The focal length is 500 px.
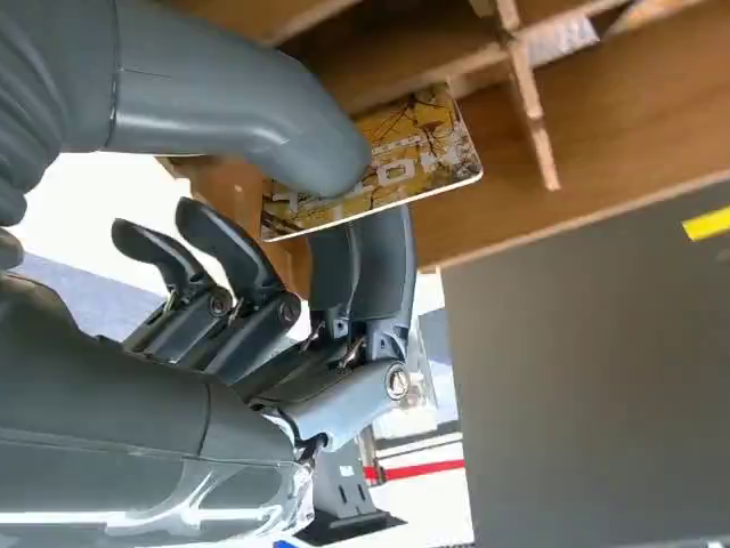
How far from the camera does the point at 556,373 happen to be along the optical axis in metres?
0.27

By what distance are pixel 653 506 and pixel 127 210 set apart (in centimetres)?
36.6

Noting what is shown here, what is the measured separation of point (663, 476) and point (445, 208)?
0.503 ft

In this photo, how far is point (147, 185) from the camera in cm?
34.0

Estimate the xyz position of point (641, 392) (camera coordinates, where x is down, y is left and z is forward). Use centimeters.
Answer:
(5.7, -13.4, 23.8)

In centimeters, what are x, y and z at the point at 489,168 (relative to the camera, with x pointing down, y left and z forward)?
(-4.1, -4.8, 19.1)

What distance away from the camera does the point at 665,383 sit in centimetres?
23.4

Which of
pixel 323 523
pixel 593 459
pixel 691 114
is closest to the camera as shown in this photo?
pixel 691 114

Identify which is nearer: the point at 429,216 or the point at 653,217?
the point at 429,216

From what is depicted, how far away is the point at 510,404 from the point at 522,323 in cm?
5.0

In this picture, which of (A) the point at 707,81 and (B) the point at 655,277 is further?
(B) the point at 655,277

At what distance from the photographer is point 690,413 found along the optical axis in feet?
0.73

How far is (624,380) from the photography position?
0.24m

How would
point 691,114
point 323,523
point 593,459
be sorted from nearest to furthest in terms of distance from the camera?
point 691,114 < point 593,459 < point 323,523

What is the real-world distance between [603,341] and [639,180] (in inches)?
4.89

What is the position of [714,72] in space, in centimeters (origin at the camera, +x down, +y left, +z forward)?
(-6.9, -11.9, 16.8)

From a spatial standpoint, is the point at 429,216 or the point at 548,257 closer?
the point at 429,216

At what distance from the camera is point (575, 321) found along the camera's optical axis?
27.5 cm

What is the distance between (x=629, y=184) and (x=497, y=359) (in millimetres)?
150

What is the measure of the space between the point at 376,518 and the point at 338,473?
18.2 centimetres

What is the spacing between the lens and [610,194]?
165mm

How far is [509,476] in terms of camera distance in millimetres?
251

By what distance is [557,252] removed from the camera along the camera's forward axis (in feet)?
1.00
